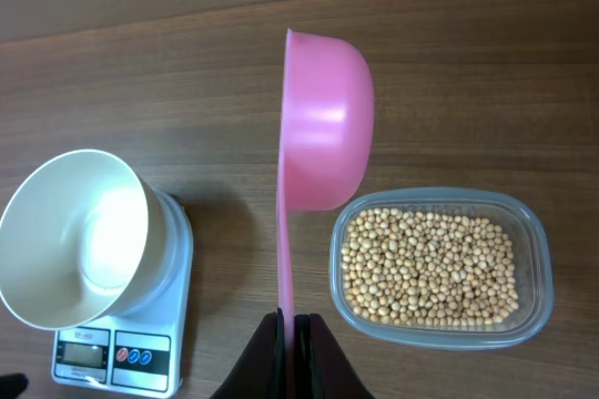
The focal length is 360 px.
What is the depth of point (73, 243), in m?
0.392
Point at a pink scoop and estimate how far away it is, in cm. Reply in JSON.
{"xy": [328, 99], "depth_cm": 11.5}
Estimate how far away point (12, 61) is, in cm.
56.8
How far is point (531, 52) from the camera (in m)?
0.375
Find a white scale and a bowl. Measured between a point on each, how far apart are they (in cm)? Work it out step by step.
White scale: at (117, 354), depth: about 37.3 cm
Bowl: at (443, 200), depth: about 28.7 cm
Offset in the image plane: about 34.5 cm
Depth offset = 37.3 - 28.7 = 8.6 cm
Straight-line distance = sqrt(offset in the image plane^2 + depth offset^2) = sqrt(34.5^2 + 8.6^2) = 35.6 cm
